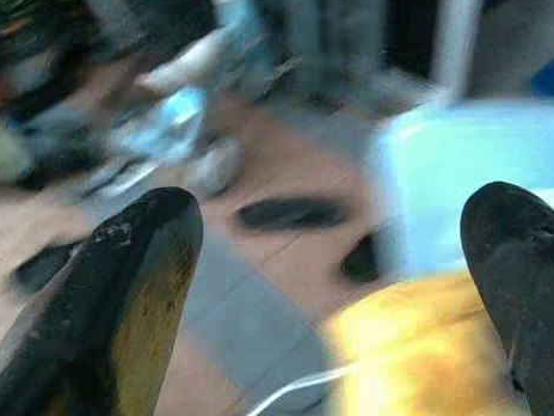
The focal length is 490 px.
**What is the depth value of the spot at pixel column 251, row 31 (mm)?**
Close to 1159 millimeters.

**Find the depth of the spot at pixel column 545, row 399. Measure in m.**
Close to 0.072 meters.

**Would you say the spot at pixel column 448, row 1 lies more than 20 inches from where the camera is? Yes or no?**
yes

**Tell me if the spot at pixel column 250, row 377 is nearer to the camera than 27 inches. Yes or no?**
no

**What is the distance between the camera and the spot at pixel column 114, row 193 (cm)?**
The depth is 118.1 centimeters.

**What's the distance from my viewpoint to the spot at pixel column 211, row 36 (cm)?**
Estimated at 111.1 centimeters.

